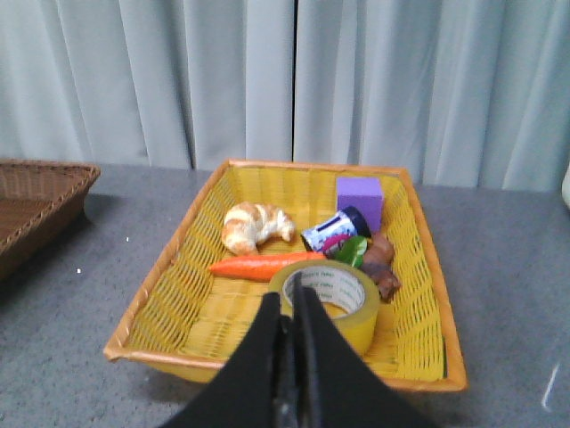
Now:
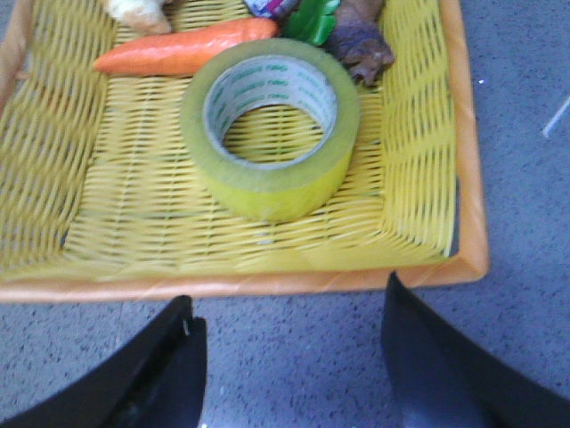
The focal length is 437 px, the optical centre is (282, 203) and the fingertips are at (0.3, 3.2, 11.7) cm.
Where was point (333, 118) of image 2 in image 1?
[362, 300]
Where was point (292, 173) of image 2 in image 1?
[337, 322]
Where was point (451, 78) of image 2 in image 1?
[434, 286]
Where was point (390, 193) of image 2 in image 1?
[402, 358]
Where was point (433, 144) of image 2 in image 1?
[427, 324]
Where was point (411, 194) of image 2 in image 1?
[415, 355]
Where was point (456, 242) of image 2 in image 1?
[446, 373]
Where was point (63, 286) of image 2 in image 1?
[188, 358]
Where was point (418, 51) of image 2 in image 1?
[414, 278]
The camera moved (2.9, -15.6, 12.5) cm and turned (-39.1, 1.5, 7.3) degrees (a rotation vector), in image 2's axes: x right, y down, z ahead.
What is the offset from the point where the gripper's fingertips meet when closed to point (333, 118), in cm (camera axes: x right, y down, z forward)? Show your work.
Match in image 1: (362, 300)
Lens distortion: small
Without the rotation = (362, 300) rotated by (39.1, -1.5, -7.3) degrees = (349, -27)
Parallax in y = -27 - 118 = -145 px
Pixels from centre = -27 - 203 = -230 px
Depth = (focal length × move down - pixels from centre × move ahead) / parallax = (437 × (-15.6) - (-230) × 12.5) / (-145) = (-6817.2 - (-2875)) / (-145) = -3942.2 / (-145) = 27.2 cm
Right of the camera = (x - centre x) × depth / focal length = (333 - 282) × 27.2 / 437 = 3.2 cm
Down from the camera = (y - centre y) × depth / focal length = (118 - 203) × 27.2 / 437 = -5.3 cm
Offset = (right, down, depth) - fingertips = (3.2, -5.3, 27.2) - (0.3, 3.2, 11.7) = (2.9, -8.5, 15.5) cm
Between the fingers? no
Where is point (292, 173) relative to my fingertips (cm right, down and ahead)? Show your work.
Match in image 1: (337, 322)
Lens distortion: small
Without the rotation = (337, 322) rotated by (39.1, -1.5, -7.3) degrees = (323, 2)
Parallax in y = 2 - 173 = -171 px
Pixels from centre = 2 - 203 = -201 px
Depth = (focal length × move down - pixels from centre × move ahead) / parallax = (437 × (-15.6) - (-201) × 12.5) / (-171) = (-6817.2 - (-2512.5)) / (-171) = -4304.7 / (-171) = 25.2 cm
Right of the camera = (x - centre x) × depth / focal length = (292 - 282) × 25.2 / 437 = 0.6 cm
Down from the camera = (y - centre y) × depth / focal length = (173 - 203) × 25.2 / 437 = -1.7 cm
Offset = (right, down, depth) - fingertips = (0.6, -1.7, 25.2) - (0.3, 3.2, 11.7) = (0.3, -4.9, 13.5) cm
Between the fingers? no
